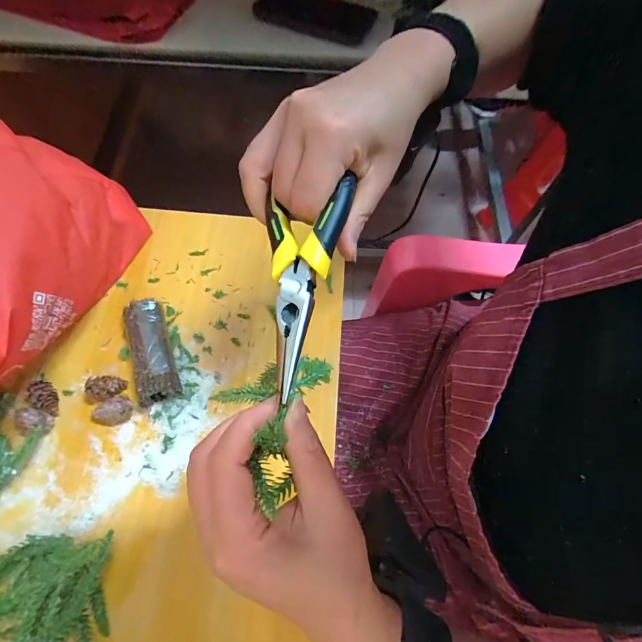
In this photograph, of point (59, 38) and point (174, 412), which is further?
point (59, 38)

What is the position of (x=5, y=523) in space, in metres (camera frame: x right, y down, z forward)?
(-0.271, 0.174, 0.326)

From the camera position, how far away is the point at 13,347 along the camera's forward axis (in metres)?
0.284

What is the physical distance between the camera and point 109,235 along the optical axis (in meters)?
0.396

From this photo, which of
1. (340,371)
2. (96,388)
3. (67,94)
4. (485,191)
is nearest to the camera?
(96,388)

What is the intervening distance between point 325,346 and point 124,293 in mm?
234

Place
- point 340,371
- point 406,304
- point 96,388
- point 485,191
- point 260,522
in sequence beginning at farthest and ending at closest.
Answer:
point 485,191 > point 406,304 > point 340,371 > point 96,388 > point 260,522

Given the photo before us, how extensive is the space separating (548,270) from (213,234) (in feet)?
1.180

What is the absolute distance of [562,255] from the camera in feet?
0.727

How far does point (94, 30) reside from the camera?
55.3 cm

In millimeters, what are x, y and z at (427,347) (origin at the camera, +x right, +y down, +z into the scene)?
(127, 31, 451)

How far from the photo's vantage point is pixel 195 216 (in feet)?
1.539

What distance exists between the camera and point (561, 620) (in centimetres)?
19.3

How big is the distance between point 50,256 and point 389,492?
1.330 ft

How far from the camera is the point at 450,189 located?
1162 mm

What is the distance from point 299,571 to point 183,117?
0.665m

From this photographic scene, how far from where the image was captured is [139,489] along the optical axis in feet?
1.112

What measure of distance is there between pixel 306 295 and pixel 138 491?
0.885 feet

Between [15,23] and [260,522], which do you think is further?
[15,23]

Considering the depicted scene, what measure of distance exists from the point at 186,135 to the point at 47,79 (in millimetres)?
202

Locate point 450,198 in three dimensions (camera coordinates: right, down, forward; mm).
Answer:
(397, -375, 1160)

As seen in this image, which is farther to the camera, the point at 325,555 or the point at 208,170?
the point at 208,170

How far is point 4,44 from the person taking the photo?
53.5 centimetres
